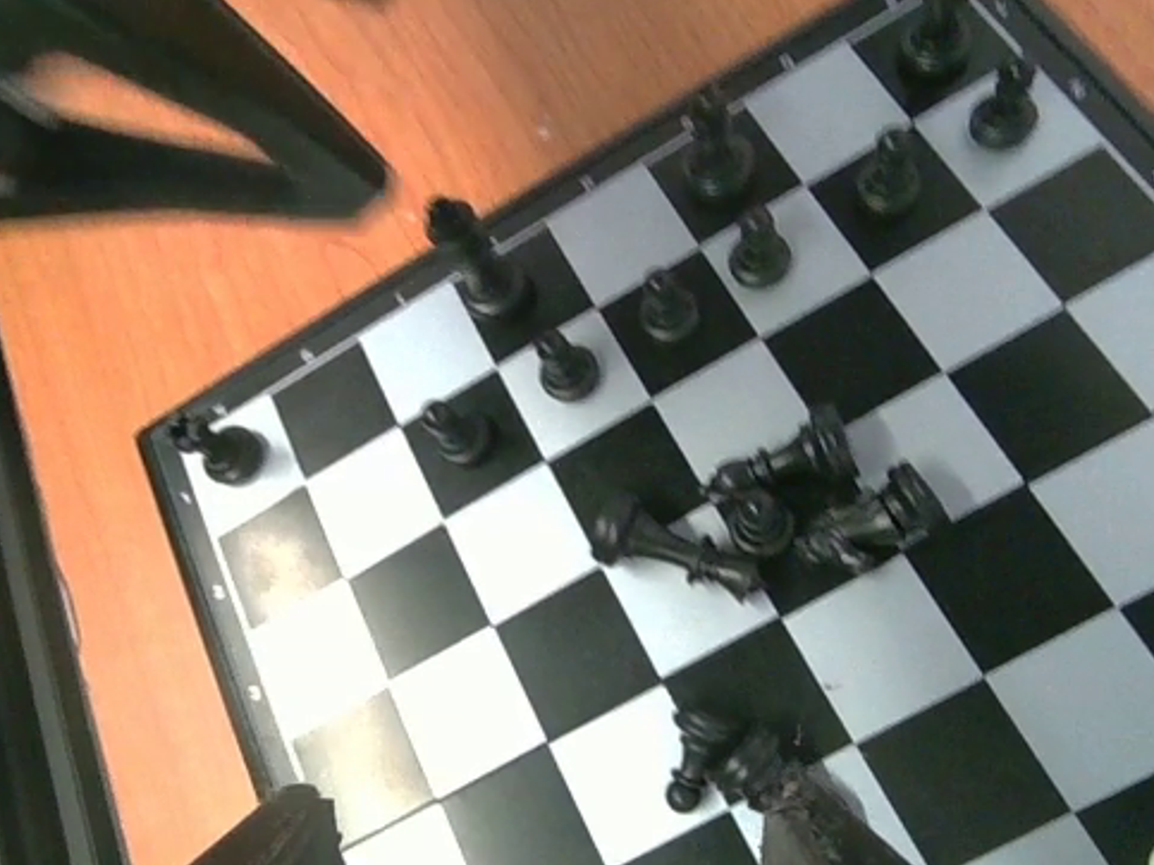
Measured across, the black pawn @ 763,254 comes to 1.4 centimeters.
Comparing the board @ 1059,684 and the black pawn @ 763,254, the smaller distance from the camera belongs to the board.
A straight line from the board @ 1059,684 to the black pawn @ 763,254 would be 12.0 centimeters long.
